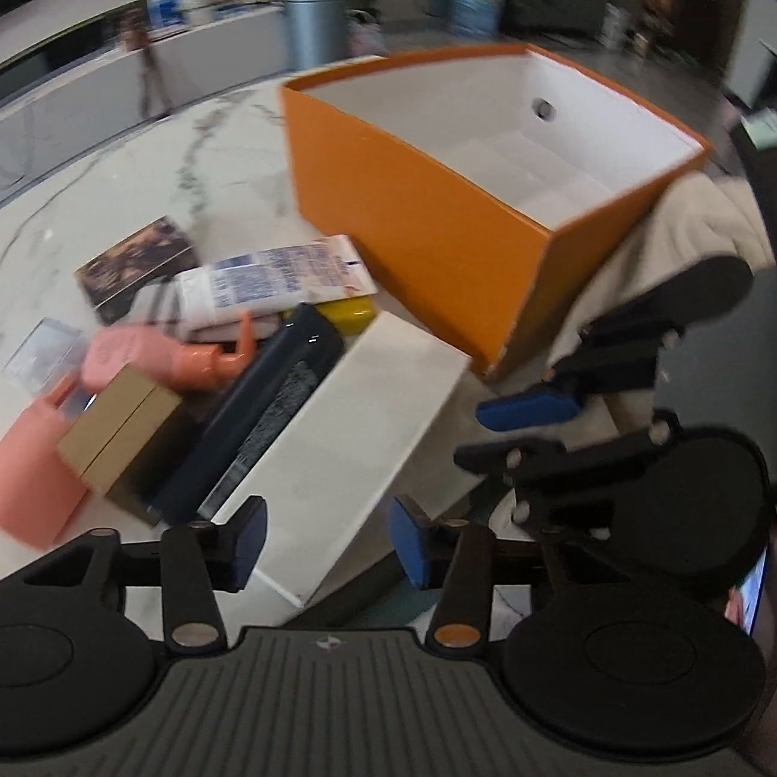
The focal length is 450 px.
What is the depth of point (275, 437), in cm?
21.7
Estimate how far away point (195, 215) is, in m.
0.356
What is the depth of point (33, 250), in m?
0.362
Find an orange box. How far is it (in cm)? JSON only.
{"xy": [421, 238], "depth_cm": 22.5}
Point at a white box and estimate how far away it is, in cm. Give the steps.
Location: (349, 418)
Opposite edges: (292, 419), (388, 487)
Span in the image = √((388 - 292)² + (487 - 419)²) = 118 px
Real span ≈ 5.7 cm
Depth = focal length × real span / span in the image = 450 × 5.7 / 118 = 21.7 cm
